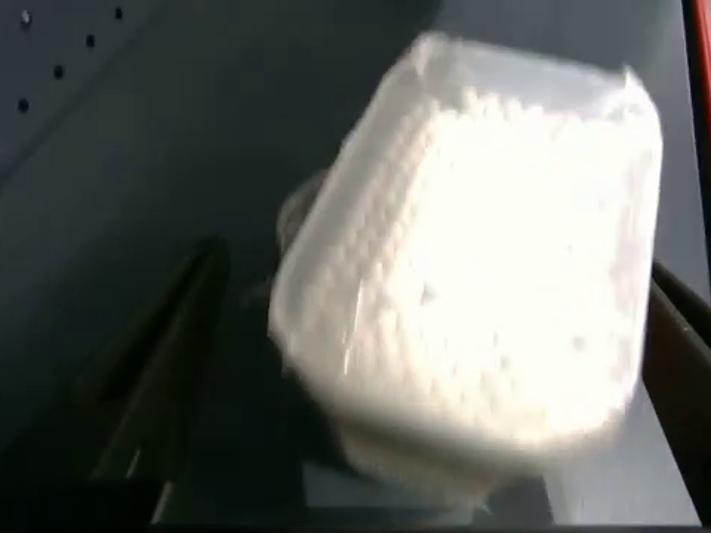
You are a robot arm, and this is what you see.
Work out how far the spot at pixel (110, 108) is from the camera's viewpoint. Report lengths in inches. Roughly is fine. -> Approximately 10 in
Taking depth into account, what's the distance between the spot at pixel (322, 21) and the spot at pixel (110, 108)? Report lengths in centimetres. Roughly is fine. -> Approximately 13 cm
